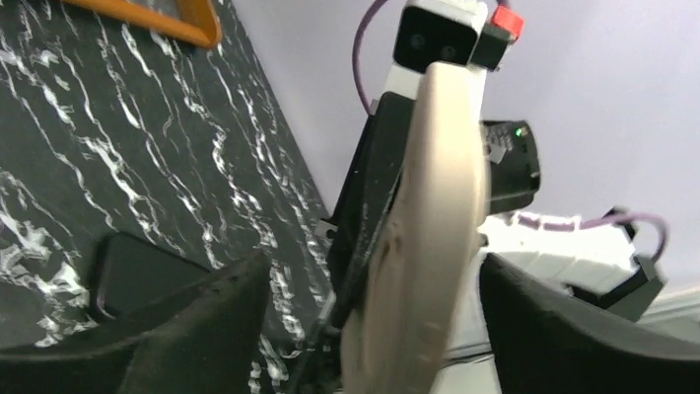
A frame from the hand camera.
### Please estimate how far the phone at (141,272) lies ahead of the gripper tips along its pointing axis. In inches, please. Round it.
4

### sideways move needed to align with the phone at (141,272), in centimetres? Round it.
left by 19

